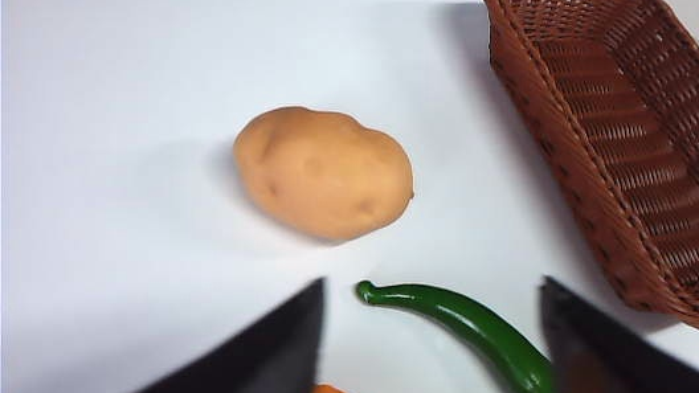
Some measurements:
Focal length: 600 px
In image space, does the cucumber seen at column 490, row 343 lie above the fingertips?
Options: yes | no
no
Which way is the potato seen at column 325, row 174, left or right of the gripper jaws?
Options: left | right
left
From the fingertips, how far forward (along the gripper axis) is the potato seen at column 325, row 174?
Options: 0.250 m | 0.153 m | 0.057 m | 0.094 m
0.153 m
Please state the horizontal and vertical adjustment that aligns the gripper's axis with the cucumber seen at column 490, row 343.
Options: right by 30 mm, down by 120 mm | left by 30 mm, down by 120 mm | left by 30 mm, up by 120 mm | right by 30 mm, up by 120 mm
right by 30 mm, down by 120 mm
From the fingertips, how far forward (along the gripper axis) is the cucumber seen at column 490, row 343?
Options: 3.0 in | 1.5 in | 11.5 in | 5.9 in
5.9 in
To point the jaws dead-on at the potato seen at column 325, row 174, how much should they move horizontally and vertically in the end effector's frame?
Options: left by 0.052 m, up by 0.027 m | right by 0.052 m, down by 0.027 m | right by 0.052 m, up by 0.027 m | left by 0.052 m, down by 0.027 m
left by 0.052 m, down by 0.027 m
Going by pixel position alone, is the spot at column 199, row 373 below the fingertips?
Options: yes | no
yes
